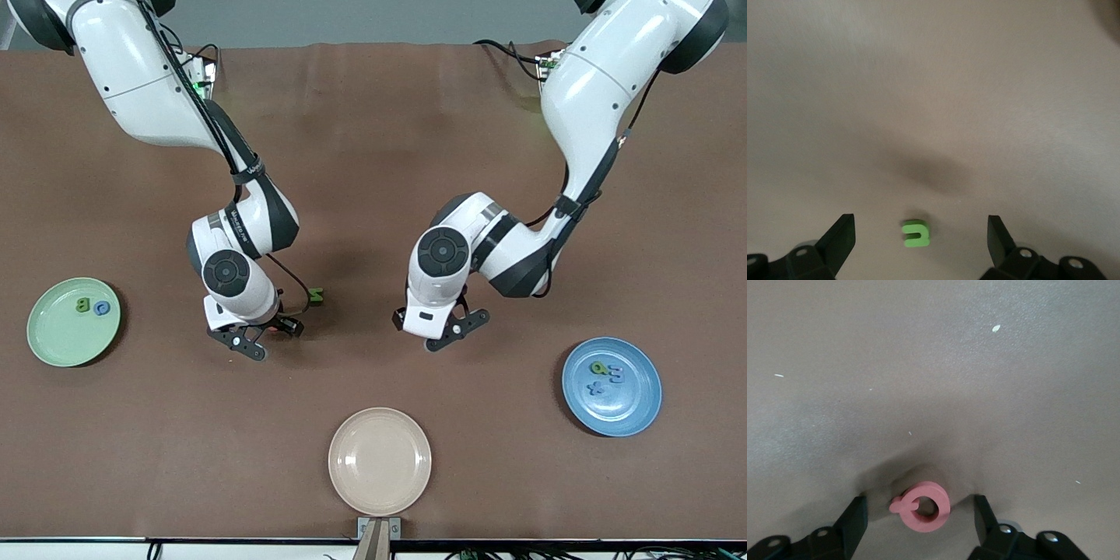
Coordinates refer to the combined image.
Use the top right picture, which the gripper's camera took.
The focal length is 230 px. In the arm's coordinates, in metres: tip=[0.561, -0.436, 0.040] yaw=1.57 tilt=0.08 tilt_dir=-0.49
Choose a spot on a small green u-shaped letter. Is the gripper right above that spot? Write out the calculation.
Small green u-shaped letter: pixel (915, 233)
Going straight down, the gripper lands at: (926, 201)
Error right in the image ~ -0.011 m
Error up in the image ~ -0.032 m
Image right, in the arm's axes = (cos(yaw), sin(yaw)) = (cos(1.57), sin(1.57)) = (0.001, 1.000)
Image up, in the arm's axes = (-sin(yaw), cos(yaw)) = (-1.000, 0.001)
Move = error right * image right + error up * image up = -0.011 * (0.001, 1.000) + (-0.032) * (-1.000, 0.001) = (0.032, -0.011) m
Target = tip + move = (0.561, -0.436) + (0.032, -0.011) = (0.593, -0.447) m
Length of the move = sqrt(0.032**2 + (-0.011)**2) = 0.034 m
Lined up (within 0.02 m)? 0.034 >= 0.02, so no
